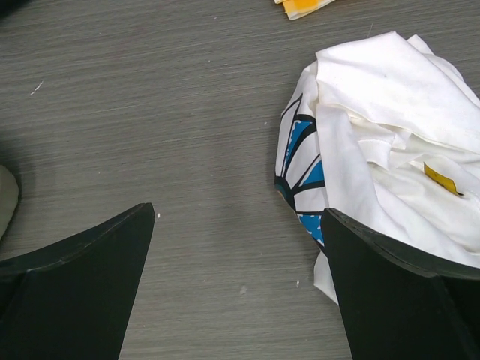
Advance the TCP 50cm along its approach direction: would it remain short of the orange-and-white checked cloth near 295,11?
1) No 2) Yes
1
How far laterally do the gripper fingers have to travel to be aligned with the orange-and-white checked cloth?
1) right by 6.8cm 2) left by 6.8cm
1
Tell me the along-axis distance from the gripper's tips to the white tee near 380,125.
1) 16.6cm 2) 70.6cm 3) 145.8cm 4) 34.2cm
1
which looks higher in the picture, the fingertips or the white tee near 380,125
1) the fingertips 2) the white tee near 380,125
2
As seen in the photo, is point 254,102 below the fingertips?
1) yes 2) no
2
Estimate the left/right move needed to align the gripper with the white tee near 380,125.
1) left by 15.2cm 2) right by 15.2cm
2
